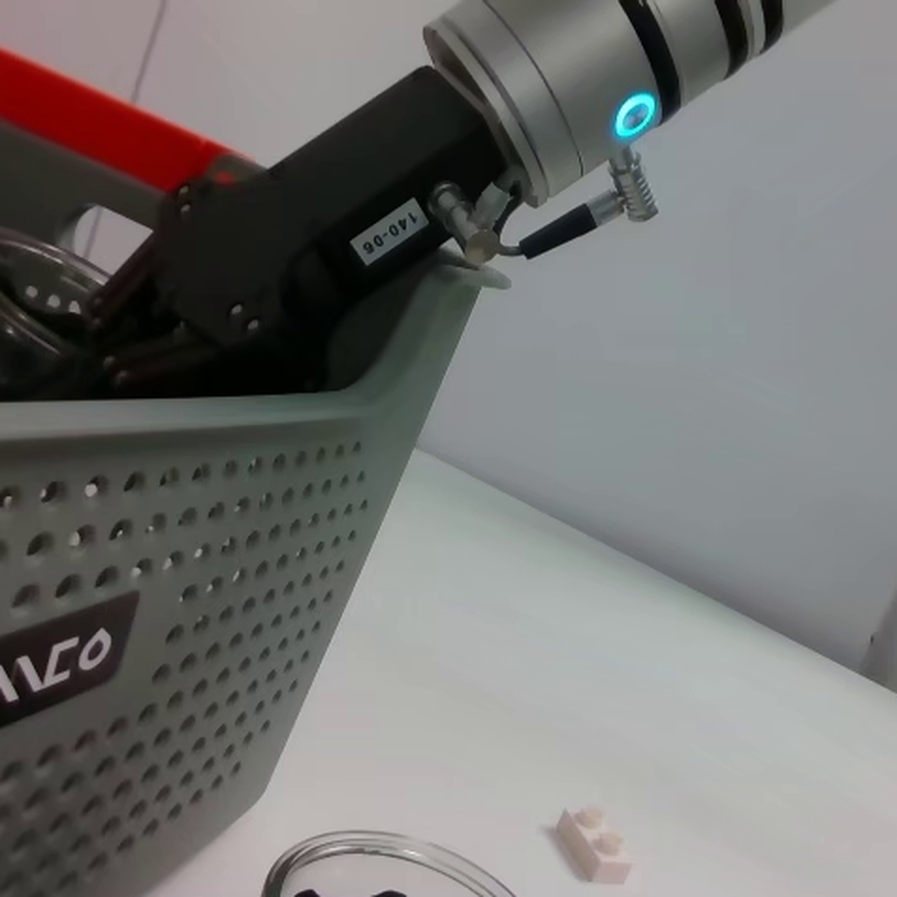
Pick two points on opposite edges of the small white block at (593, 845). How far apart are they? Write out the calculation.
Physical span ≈ 1.9 cm
Edges: (572, 862), (614, 831)
Apparent span = √((614 - 572)² + (862 - 831)²) = 52 px
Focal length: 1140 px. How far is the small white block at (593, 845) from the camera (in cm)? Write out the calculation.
Distance from the camera = focal length × physical span / apparent span = 1140 × 1.9 / 52 = 41.7 cm
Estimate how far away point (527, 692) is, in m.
0.553
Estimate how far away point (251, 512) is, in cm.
26.2
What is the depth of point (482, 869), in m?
0.401
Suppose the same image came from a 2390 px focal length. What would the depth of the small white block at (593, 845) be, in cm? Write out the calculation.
Distance from the camera = focal length × physical span / apparent span = 2390 × 1.9 / 52 = 87.3 cm
